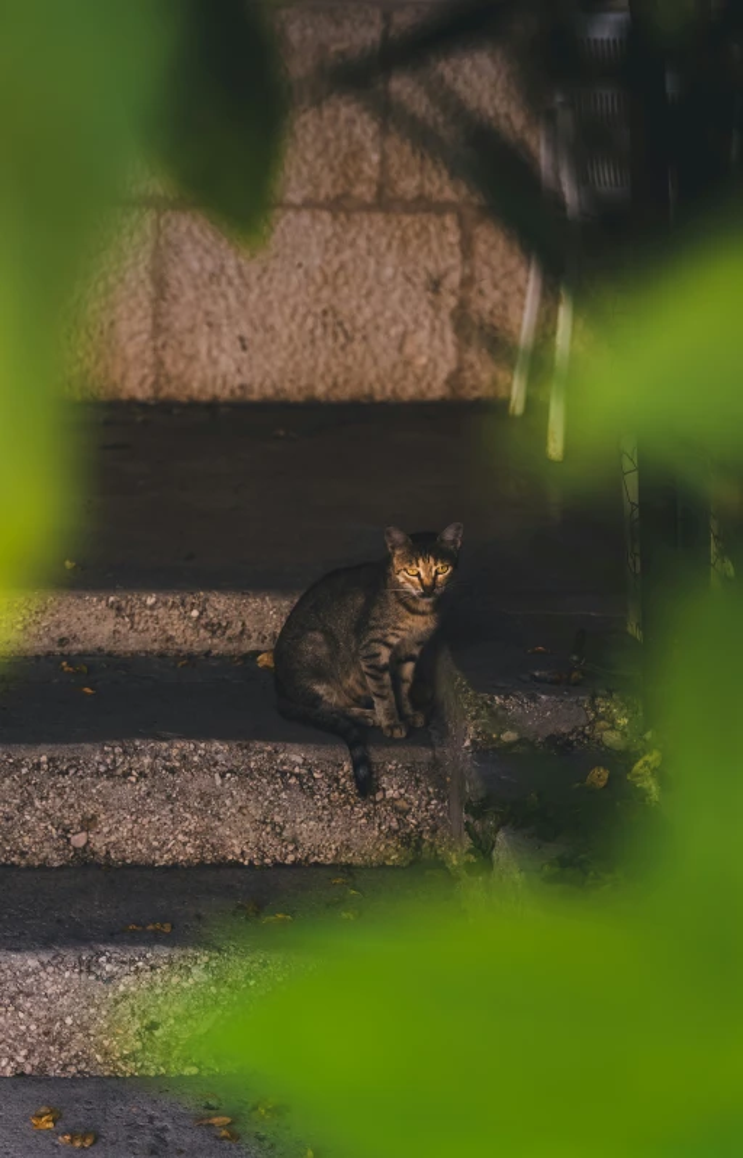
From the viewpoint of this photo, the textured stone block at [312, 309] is 4.91 meters away.
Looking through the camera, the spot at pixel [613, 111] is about 1.70 meters away.
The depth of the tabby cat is 3.85 meters.
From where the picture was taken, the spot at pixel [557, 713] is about 3.48 meters away.
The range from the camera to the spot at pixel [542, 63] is 1.73 meters.
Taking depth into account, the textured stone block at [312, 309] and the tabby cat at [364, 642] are 1.25 meters apart.
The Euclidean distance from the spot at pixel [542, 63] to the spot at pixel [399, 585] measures 2.12 meters.
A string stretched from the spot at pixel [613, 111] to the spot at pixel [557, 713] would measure 1.85 meters.
